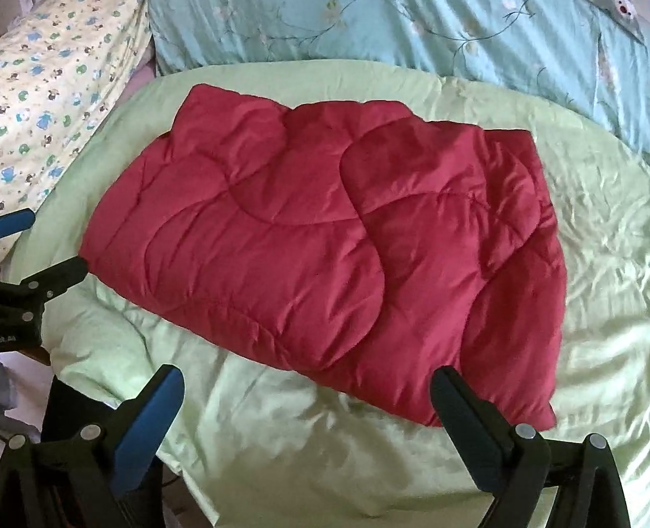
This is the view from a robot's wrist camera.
does the surface at <441, 294> exceed 10 centimeters in distance from the camera
yes

does the surface at <431, 270> exceed 10 centimeters in distance from the camera
yes

does the surface at <192, 465> exceed 11 centimeters in distance from the camera
yes

does the surface at <202, 102> exceed 10 centimeters in distance from the camera
yes

does the surface at <286, 144> exceed 10 centimeters in distance from the camera
yes

